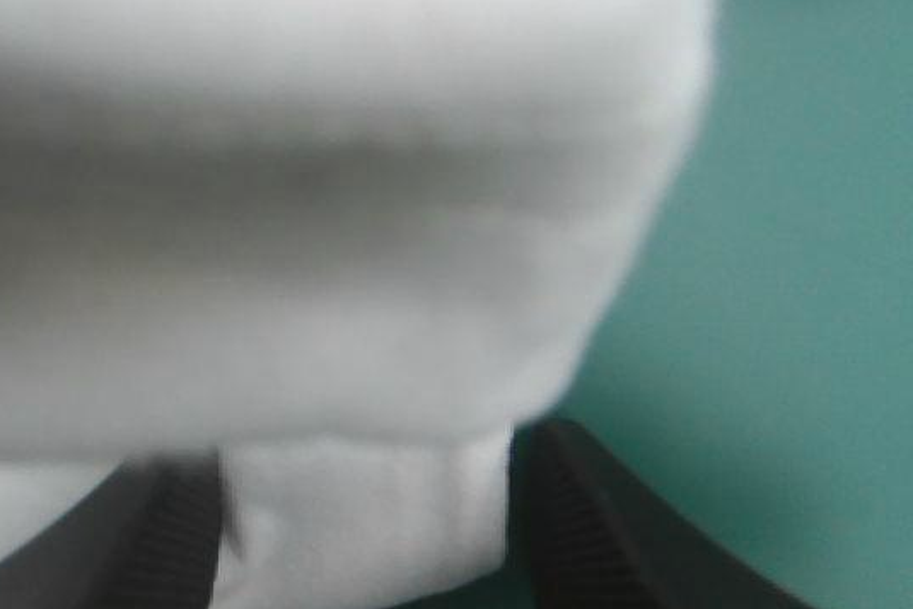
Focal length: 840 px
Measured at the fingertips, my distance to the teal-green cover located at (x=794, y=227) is 7 cm.
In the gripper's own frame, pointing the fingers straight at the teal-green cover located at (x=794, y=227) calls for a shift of 6 cm to the right and 3 cm up.
